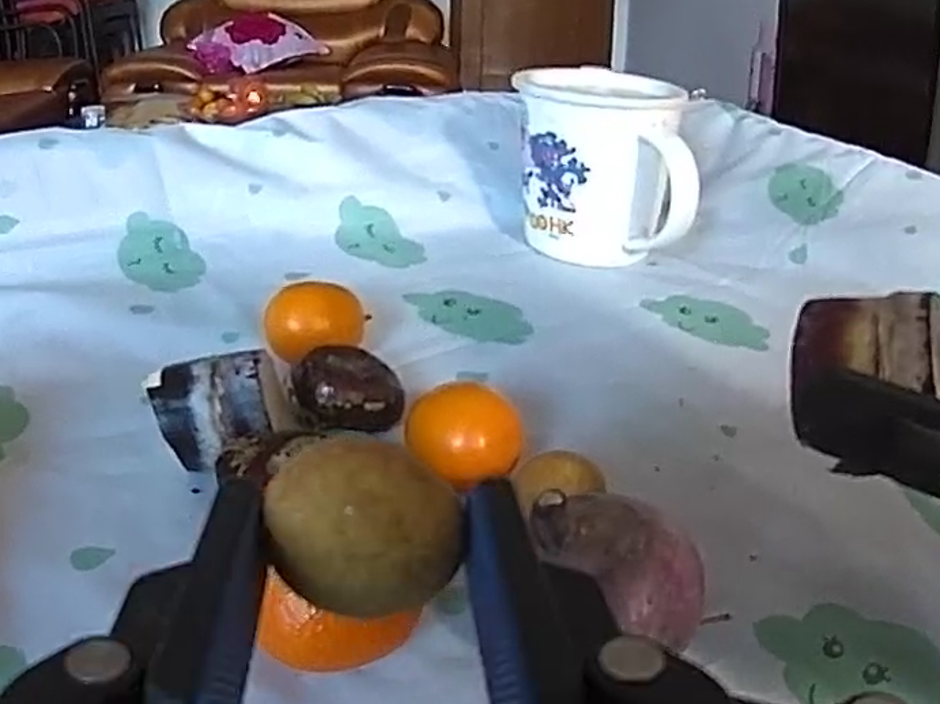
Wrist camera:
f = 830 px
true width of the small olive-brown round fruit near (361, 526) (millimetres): 26
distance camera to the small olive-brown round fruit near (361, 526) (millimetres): 105
